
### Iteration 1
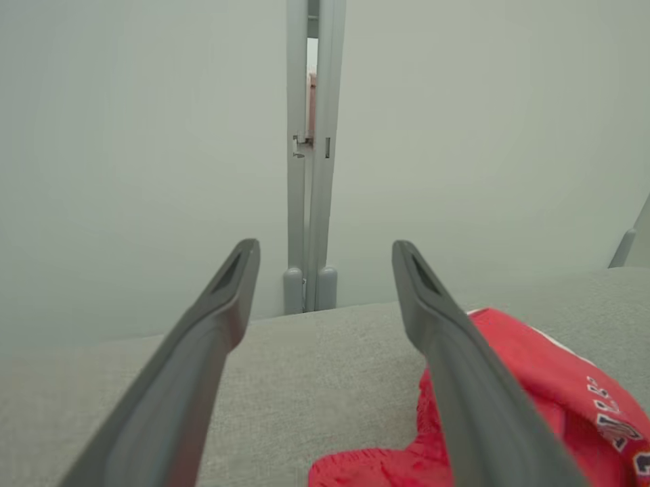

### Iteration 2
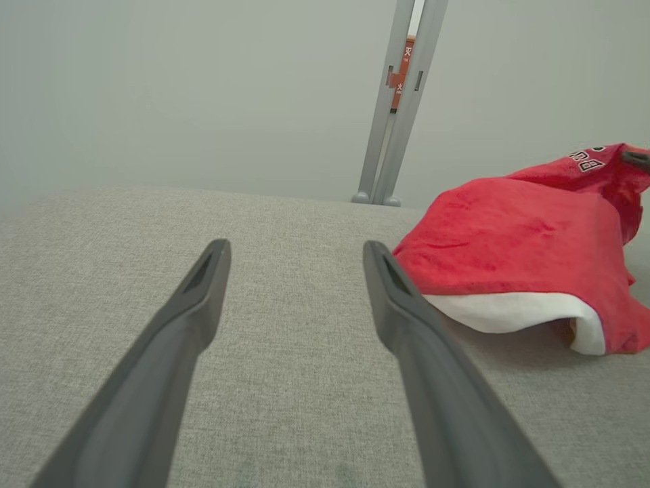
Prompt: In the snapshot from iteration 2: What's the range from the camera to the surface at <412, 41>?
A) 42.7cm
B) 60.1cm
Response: B

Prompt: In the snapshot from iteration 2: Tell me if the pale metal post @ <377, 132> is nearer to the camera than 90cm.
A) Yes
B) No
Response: A

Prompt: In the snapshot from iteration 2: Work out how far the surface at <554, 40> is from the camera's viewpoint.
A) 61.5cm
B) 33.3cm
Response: A

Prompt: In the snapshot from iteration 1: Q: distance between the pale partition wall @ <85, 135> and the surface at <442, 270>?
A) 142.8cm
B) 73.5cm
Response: B

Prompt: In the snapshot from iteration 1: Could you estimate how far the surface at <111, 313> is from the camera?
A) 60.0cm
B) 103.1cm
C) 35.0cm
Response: A

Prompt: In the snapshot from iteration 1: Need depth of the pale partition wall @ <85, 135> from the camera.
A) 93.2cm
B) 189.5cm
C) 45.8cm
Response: C

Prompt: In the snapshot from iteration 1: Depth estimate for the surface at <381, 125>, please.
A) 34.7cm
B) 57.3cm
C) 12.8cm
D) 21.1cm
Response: B

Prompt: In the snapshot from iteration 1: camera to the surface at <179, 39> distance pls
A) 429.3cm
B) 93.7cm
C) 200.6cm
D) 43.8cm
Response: D

